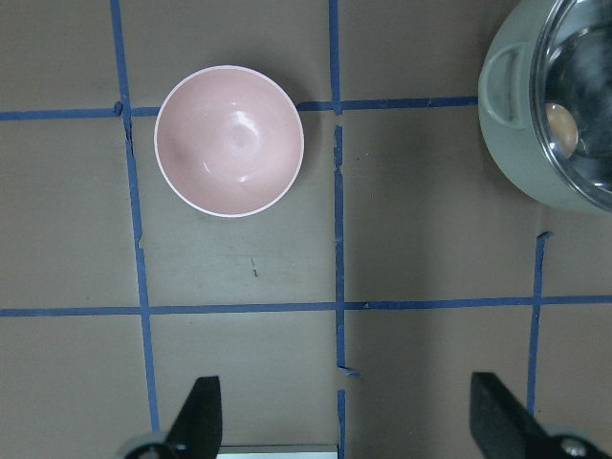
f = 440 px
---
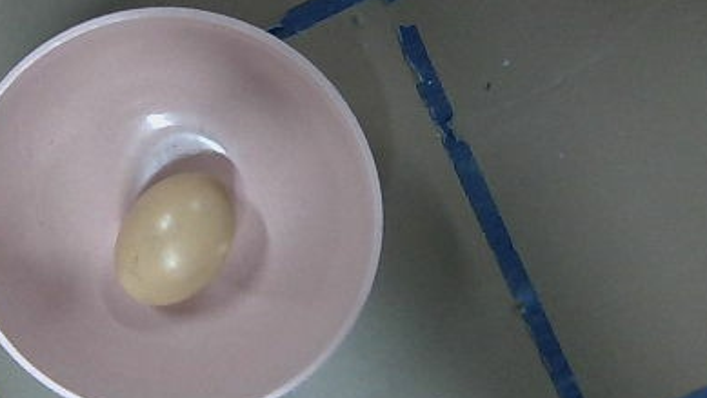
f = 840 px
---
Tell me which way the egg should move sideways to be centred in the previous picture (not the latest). left
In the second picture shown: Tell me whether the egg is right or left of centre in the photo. left
